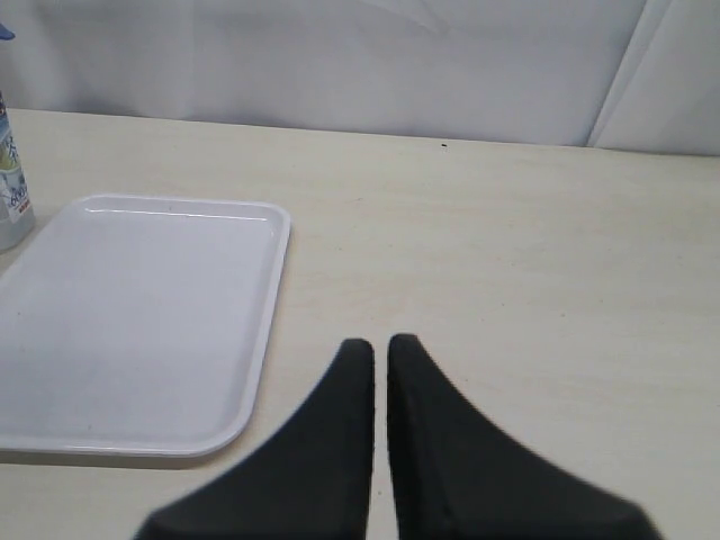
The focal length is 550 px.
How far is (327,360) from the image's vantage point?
371mm

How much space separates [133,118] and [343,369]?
2.246 feet

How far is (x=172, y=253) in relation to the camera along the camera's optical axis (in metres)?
0.46

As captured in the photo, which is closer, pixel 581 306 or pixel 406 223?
pixel 581 306

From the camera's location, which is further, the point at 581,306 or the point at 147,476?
the point at 581,306

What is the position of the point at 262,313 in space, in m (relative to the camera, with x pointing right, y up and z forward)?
(-0.068, -0.046, 0.393)

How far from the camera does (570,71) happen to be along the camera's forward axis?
24.34 inches

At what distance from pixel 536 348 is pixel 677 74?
0.40 metres

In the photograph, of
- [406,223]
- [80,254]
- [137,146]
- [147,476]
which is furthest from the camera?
[137,146]

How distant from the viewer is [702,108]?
24.65 inches

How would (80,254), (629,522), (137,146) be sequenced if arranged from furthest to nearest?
1. (137,146)
2. (80,254)
3. (629,522)

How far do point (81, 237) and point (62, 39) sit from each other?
0.32 metres

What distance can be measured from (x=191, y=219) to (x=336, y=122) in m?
0.26

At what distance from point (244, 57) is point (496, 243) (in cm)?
37.0

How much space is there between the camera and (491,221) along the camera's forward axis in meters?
0.53

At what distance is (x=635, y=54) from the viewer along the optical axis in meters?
0.60

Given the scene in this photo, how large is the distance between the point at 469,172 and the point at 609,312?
0.784 ft

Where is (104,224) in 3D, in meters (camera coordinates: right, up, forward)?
(-0.225, 0.022, 0.492)

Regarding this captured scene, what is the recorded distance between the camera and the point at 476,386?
14.13 inches

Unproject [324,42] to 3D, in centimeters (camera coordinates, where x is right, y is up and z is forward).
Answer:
(-3.9, 23.4, 62.8)

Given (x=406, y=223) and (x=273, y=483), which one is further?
(x=406, y=223)

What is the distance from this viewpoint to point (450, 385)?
9.3 cm

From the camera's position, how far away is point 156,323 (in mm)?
393
